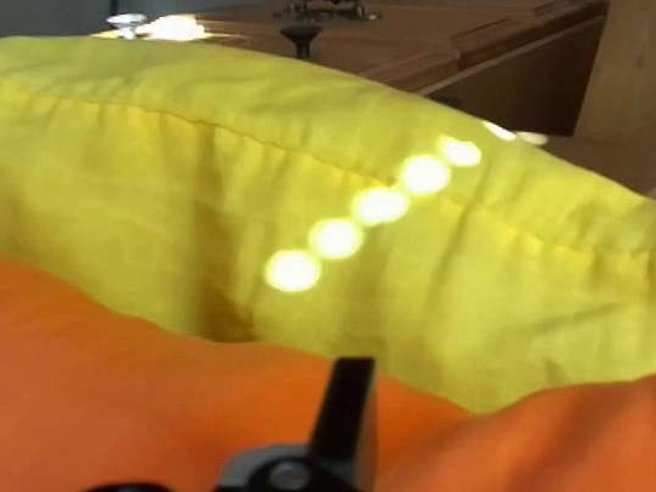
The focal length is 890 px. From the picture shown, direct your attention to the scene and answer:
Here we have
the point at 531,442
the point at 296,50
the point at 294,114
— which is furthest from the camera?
the point at 296,50

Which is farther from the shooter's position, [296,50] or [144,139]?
[296,50]

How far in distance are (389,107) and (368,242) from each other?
0.163ft

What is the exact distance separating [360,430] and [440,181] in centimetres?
16.3

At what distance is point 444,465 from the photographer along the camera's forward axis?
0.541 ft

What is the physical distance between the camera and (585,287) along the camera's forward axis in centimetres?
26.2

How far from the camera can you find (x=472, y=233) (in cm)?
27.4

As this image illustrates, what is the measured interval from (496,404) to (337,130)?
0.11 metres

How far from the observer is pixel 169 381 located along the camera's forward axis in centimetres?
21.2

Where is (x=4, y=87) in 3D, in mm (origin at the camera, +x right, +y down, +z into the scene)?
(-115, -57, 343)

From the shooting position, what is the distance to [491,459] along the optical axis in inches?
6.43

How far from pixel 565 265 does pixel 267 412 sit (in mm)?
114

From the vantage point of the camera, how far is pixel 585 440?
0.16 metres

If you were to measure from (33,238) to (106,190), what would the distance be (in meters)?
0.03

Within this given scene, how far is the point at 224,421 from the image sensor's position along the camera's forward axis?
0.20 meters

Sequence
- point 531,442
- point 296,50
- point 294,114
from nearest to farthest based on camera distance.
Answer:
point 531,442 < point 294,114 < point 296,50

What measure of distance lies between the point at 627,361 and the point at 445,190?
7.9 centimetres

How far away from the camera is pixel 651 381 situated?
169 millimetres

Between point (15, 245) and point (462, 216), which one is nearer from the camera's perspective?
point (462, 216)

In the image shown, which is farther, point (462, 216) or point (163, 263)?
point (163, 263)

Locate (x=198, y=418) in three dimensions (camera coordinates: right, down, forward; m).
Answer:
(-0.028, 0.038, 0.197)

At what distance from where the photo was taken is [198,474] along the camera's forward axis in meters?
0.18

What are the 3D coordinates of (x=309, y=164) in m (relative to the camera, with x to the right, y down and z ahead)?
(-0.005, -0.027, 0.297)
